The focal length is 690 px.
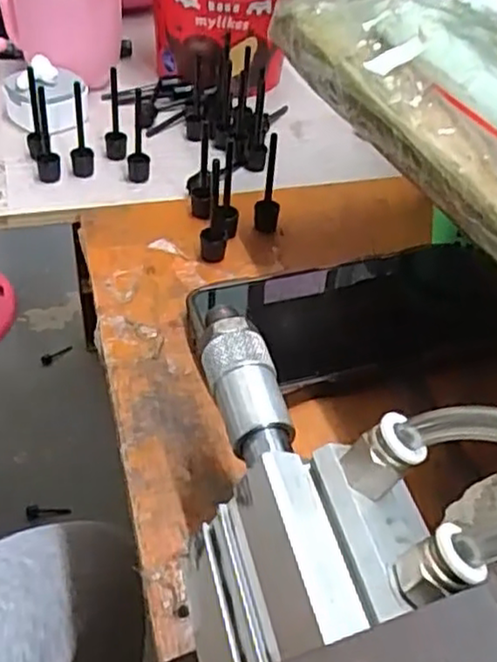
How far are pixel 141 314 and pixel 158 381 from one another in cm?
4.7

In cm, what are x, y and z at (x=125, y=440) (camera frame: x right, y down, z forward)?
(-5.3, 4.7, 30.2)

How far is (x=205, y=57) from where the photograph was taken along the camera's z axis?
20.19 inches

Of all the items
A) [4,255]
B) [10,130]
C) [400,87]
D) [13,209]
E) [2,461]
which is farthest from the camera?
[4,255]

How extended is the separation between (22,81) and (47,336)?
2.995 ft

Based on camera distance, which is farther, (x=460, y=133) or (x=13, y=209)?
(x=13, y=209)

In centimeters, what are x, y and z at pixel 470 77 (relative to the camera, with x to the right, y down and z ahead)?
(8.3, -9.4, 24.9)

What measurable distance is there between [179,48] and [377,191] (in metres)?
0.207

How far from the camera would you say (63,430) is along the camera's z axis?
46.36 inches

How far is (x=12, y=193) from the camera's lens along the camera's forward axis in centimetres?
43.1

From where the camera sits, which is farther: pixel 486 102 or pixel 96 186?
pixel 96 186

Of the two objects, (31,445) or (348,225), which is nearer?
(348,225)

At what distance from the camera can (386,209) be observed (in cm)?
43.4

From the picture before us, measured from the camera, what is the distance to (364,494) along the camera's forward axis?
0.600 feet

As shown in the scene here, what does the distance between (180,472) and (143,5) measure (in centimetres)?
52.3

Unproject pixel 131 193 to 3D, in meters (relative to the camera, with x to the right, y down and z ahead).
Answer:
(-0.076, -0.089, 0.437)

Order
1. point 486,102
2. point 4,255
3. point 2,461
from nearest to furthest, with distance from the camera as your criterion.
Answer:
point 486,102 < point 2,461 < point 4,255

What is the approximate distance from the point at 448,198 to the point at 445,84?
0.056 m

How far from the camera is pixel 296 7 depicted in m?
0.328

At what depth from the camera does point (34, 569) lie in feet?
1.457

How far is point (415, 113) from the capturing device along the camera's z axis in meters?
0.255

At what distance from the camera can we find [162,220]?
0.415 m

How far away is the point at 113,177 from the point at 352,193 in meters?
0.160
